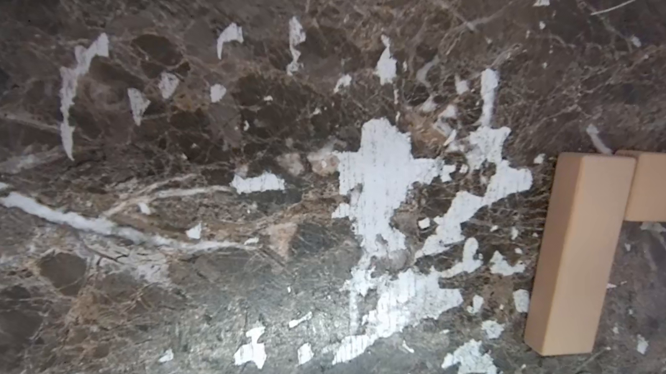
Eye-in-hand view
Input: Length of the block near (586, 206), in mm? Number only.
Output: 89
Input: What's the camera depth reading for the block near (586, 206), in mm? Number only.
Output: 184
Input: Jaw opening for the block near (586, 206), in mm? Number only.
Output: 33
